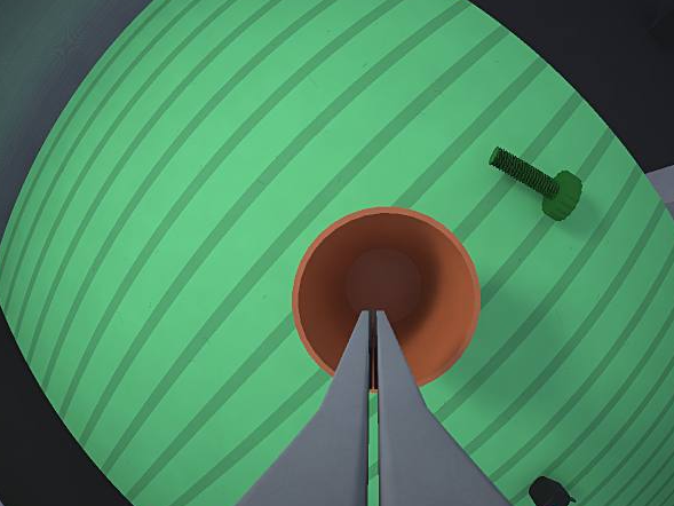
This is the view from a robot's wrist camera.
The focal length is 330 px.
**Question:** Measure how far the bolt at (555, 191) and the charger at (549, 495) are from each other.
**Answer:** Approximately 0.259 m

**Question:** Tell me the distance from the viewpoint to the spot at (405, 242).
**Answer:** Approximately 0.194 m

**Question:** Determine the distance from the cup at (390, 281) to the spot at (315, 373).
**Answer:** Approximately 0.093 m

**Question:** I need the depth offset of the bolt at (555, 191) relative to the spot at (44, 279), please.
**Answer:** Approximately -0.089 m

